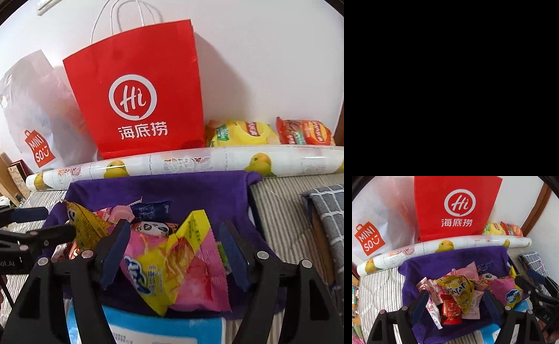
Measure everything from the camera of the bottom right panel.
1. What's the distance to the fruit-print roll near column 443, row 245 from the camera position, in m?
0.223 metres
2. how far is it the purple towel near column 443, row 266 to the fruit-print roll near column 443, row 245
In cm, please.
6.0 centimetres
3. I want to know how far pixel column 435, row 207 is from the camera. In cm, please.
18.3 centimetres
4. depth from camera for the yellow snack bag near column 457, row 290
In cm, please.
12.9 centimetres
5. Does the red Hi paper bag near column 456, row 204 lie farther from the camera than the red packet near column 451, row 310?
yes
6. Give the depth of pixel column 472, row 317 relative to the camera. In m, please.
0.147 metres
